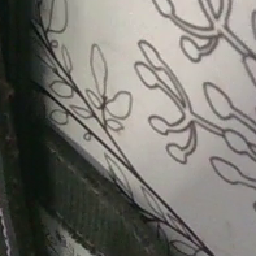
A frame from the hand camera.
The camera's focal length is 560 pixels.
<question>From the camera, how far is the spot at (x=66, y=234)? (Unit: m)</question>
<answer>Around 0.103 m.</answer>
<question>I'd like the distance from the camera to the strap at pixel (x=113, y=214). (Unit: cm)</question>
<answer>Around 8.6 cm.</answer>
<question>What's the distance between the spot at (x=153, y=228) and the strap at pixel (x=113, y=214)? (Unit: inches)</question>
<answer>Around 0.3 in.</answer>
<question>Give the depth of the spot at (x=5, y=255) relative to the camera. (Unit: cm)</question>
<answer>Around 10.0 cm.</answer>
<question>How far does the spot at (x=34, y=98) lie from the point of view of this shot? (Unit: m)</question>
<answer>Around 0.092 m.</answer>
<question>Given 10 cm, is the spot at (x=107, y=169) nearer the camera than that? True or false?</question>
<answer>True.</answer>
